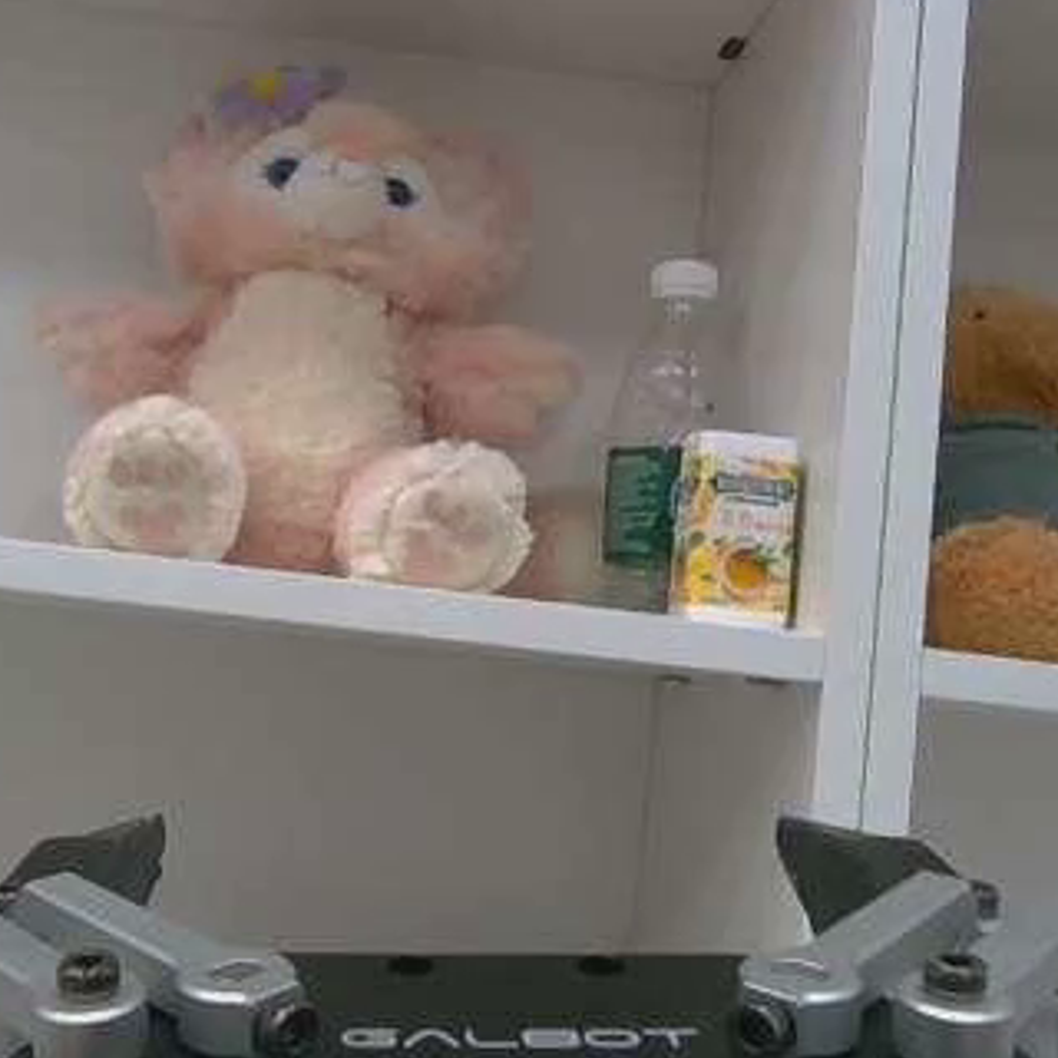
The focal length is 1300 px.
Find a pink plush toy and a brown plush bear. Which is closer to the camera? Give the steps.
Pink plush toy: pixel (312, 418), depth ≈ 56.6 cm
Brown plush bear: pixel (1010, 371), depth ≈ 64.3 cm
Depths: 56.6 < 64.3
Answer: pink plush toy
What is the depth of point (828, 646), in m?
0.481
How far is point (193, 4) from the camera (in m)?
0.711
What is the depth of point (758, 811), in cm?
53.4
